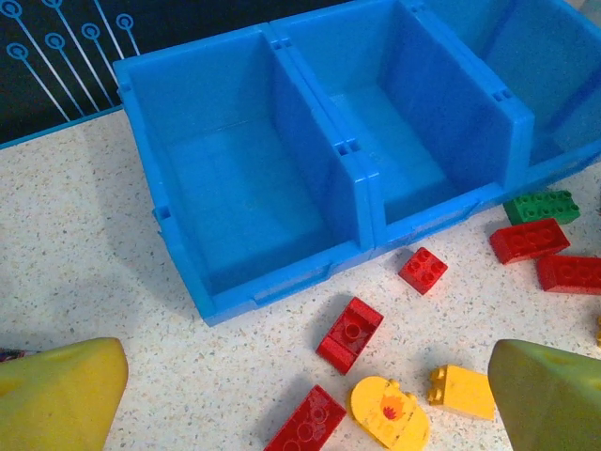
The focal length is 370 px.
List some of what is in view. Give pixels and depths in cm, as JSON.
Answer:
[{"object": "blue bin", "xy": [272, 287], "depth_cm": 29.6}]

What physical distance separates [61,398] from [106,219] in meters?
0.35

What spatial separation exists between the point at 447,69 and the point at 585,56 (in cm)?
15.6

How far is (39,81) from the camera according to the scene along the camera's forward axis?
1.328 feet

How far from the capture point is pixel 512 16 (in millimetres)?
434

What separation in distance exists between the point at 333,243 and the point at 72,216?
27.5 cm

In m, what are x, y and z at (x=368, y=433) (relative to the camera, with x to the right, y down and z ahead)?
(0.053, 0.161, 0.280)

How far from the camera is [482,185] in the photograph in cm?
36.7

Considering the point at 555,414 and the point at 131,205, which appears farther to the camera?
the point at 131,205

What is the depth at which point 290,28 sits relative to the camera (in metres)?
0.36

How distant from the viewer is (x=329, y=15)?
36.9 centimetres

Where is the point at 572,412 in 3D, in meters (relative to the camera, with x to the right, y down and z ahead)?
(0.049, 0.034, 0.065)

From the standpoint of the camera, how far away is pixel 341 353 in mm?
307

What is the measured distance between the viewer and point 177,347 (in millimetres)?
324

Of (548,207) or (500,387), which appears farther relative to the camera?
(548,207)

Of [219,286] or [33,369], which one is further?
[219,286]

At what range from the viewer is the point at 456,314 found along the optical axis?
34.2 cm

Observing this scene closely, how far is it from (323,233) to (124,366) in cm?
29.3
